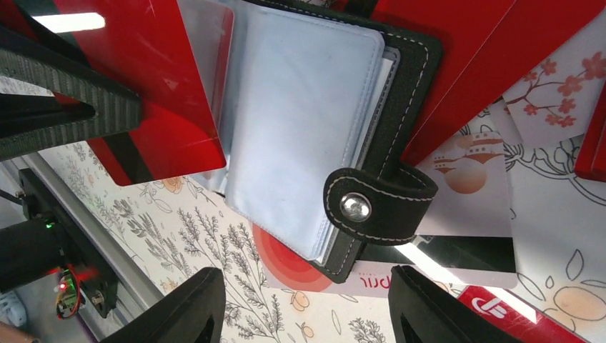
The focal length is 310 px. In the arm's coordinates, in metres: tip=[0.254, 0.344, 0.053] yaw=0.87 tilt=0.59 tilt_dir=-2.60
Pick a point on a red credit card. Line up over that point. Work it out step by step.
Red credit card: pixel (537, 25)
Spot straight below the gripper: (359, 238)
Offset right in the picture: about 0.047 m
Offset up in the picture: about 0.074 m
Picture right, in the arm's axes = (cos(yaw), sin(yaw)) = (cos(0.87), sin(0.87)) = (0.645, 0.764)
Picture up, in the arm's axes = (-sin(yaw), cos(yaw)) = (-0.764, 0.645)
Move = offset right * picture right + offset up * picture up = 0.047 * (0.645, 0.764) + 0.074 * (-0.764, 0.645) = (-0.026, 0.084) m
New position = tip + move = (0.254, 0.344) + (-0.026, 0.084) = (0.228, 0.428) m
Length of the move = sqrt((-0.026)^2 + 0.084^2) = 0.088 m
Lined up to begin with (within 0.02 m)? 0.088 >= 0.02, so no
